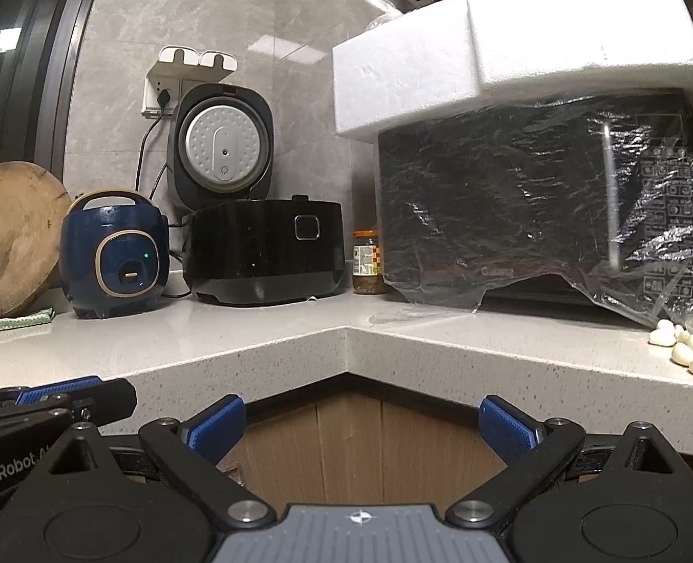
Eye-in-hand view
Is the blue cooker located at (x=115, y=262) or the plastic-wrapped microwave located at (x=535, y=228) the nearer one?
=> The plastic-wrapped microwave
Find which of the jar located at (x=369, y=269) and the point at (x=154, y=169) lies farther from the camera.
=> The point at (x=154, y=169)
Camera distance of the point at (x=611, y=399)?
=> Approx. 21.4cm
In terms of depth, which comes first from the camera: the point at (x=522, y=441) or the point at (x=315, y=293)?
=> The point at (x=522, y=441)
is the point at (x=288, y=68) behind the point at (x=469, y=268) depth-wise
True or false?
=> True
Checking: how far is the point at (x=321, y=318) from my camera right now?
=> Approx. 48.7cm
